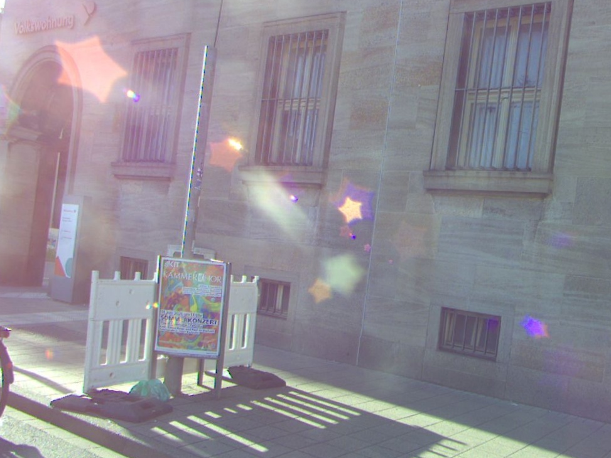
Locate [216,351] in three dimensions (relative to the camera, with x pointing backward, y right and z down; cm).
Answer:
(-599, -81, 111)

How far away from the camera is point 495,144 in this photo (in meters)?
7.33

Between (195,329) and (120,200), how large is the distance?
22.0 ft

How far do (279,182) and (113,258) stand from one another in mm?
4259

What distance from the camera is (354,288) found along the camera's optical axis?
8.47m

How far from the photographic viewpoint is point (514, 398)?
22.1 feet

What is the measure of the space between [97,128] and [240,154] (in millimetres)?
4030

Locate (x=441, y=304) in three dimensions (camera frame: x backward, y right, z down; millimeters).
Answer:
(-7576, 1704, 909)

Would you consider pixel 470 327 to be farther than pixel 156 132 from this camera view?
No

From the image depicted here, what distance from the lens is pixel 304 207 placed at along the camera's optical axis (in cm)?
923

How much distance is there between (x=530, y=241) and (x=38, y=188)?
12498 millimetres

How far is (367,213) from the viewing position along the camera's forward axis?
849 cm

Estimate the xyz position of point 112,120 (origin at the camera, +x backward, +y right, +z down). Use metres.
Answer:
(-12.59, -3.50, -1.92)

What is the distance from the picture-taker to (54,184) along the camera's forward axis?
52.8 ft

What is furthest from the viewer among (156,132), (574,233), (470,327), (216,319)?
(156,132)

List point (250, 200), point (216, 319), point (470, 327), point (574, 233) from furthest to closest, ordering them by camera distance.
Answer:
point (250, 200)
point (470, 327)
point (574, 233)
point (216, 319)

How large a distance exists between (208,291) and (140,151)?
660cm

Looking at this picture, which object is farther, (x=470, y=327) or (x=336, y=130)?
(x=336, y=130)

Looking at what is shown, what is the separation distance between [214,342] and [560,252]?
385cm

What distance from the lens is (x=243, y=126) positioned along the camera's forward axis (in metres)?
10.2

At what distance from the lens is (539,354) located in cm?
663

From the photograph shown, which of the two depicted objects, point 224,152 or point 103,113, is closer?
point 224,152

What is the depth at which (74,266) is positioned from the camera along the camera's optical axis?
12.2 meters
